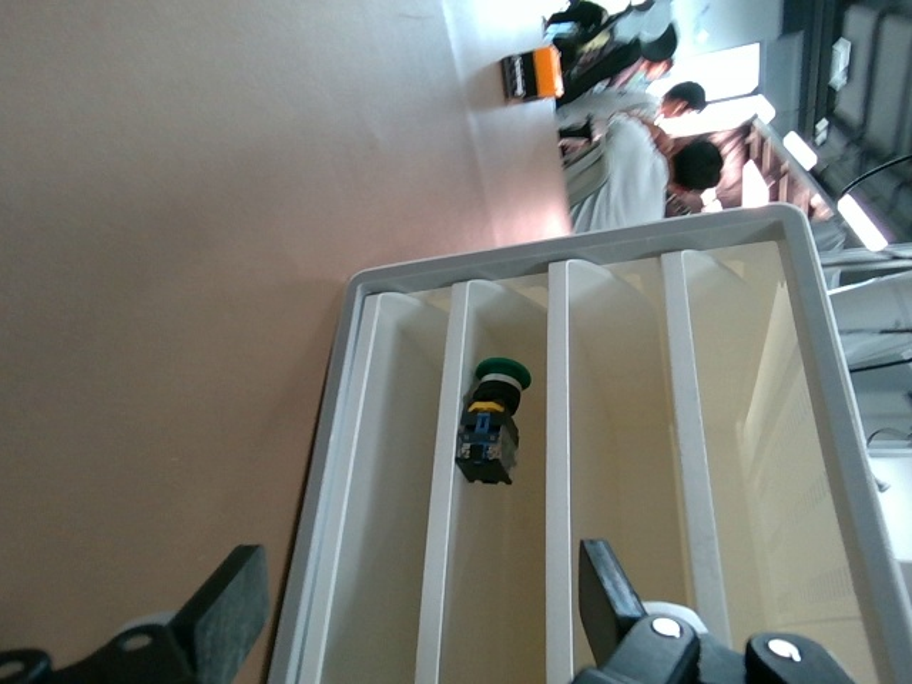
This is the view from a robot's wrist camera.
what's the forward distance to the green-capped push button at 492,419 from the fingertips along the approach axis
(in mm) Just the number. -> 176
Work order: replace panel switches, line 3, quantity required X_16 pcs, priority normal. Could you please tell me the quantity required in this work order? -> The quantity required is X_16 pcs.
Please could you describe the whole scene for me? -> A cream bin with a grey rim and several long compartments sits on a brown surface, and one compartment holds a push button with a green cap. Black gripper parts reach in from the bottom of the view. In the background, which appears turned sideways, there are people, bright lights and an orange and black object on the surface.
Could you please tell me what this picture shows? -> It shows a divided, light-coloured bin on a brown surface, with a green-topped push button in one of its compartments and black gripper parts at the bottom edge.
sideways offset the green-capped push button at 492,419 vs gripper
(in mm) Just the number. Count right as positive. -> 30
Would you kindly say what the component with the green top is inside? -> It is inside one of the compartments of the divided bin.
